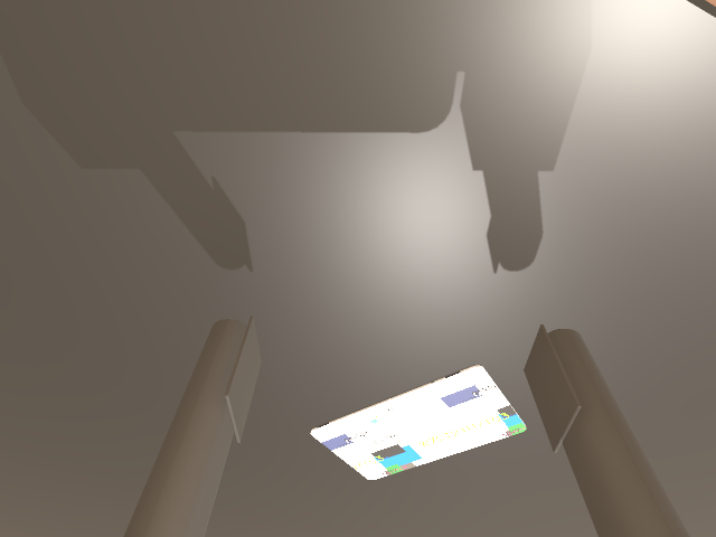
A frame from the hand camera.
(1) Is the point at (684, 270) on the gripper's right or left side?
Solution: Should be right.
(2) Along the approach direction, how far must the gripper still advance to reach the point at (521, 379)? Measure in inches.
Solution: That'd be 1.1 inches.
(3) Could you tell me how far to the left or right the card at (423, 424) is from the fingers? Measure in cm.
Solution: 1.8 centimetres right, more or less.
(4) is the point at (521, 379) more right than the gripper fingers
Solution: yes
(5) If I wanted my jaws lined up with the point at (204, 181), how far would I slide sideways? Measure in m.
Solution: 0.056 metres left or so.
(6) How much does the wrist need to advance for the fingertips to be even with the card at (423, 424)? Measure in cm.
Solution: Something like 2.7 centimetres.
